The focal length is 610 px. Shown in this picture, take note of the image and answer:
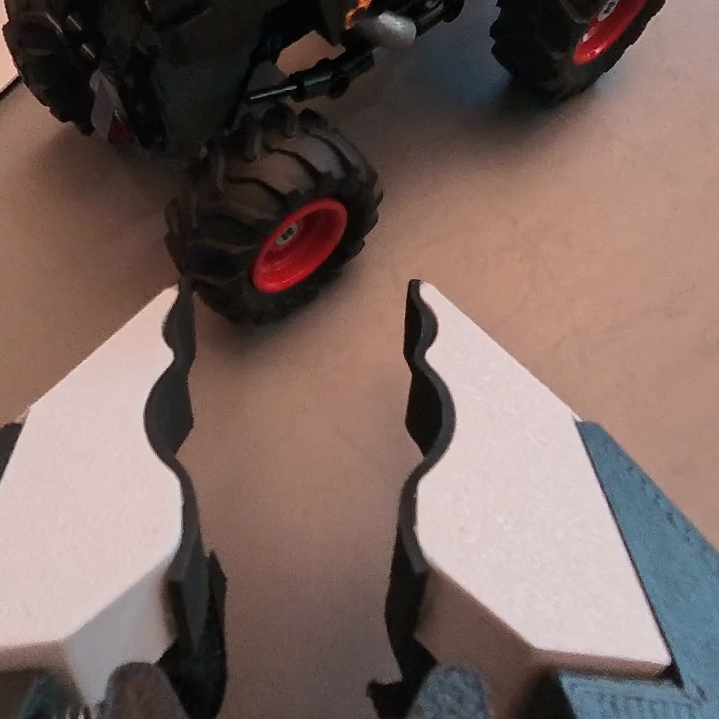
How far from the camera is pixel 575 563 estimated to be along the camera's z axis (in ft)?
0.24

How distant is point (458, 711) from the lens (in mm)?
58

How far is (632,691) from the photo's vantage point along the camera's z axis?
0.06 m

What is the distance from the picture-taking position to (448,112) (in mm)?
203

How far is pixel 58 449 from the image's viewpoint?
83 mm

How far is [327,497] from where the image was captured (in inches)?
6.38

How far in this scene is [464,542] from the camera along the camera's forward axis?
75 millimetres

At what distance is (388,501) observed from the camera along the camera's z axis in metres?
0.16

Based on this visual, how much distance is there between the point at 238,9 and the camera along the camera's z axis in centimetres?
11.5
